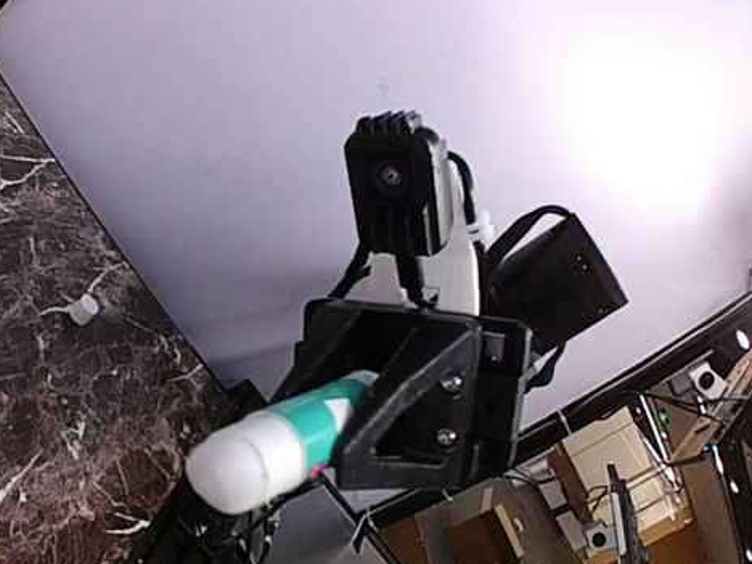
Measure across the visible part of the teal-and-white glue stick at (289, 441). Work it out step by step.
True size ~ 2.1 cm
Opposite edges: (272, 406), (308, 477)
Apparent size = sqrt((308 - 272)**2 + (477 - 406)**2) = 80 px
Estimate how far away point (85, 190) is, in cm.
75.6
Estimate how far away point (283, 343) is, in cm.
77.6
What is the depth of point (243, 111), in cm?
67.5
